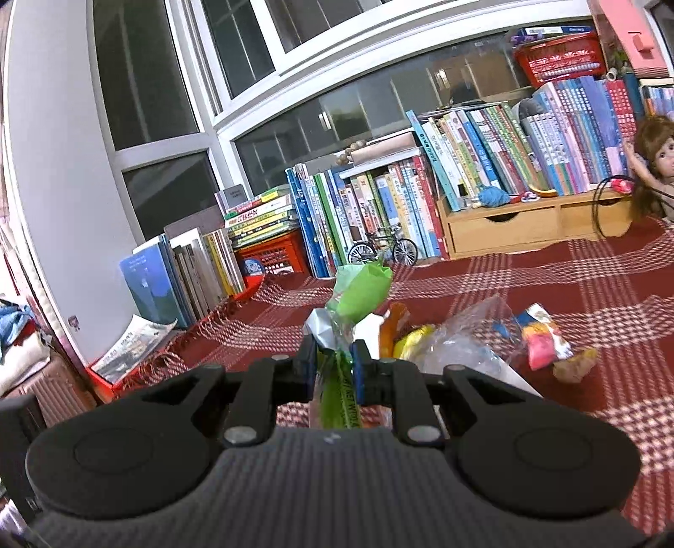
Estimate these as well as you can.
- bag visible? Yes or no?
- Yes
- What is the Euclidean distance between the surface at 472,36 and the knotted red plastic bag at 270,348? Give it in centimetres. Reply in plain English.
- I don't see the knotted red plastic bag anywhere in the frame.
